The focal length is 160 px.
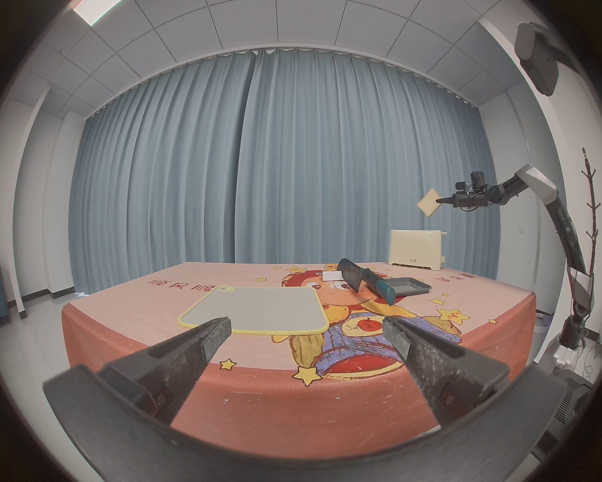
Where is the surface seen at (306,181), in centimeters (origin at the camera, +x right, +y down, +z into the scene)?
(3.7, -45.8, 116.4)

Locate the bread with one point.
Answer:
[429,203]

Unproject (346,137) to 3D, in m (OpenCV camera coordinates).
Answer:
(0.360, -0.855, 1.153)

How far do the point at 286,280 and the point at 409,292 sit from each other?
33.6cm

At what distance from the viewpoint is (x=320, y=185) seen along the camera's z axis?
1.170m

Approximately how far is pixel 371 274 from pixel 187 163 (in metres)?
1.514

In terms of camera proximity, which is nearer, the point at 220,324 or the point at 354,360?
the point at 220,324

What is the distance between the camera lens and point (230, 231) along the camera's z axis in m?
1.150

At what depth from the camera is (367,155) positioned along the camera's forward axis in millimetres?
1165

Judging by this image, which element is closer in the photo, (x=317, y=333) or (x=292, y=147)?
(x=317, y=333)

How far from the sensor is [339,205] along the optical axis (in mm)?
1189

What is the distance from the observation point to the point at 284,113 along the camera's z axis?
3.630 ft

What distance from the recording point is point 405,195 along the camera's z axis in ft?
4.026

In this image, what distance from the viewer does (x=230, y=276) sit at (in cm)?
49.8

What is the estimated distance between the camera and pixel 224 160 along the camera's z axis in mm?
1092

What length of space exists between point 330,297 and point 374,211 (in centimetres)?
108.0

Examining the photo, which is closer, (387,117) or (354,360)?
(354,360)

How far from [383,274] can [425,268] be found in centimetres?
22.3
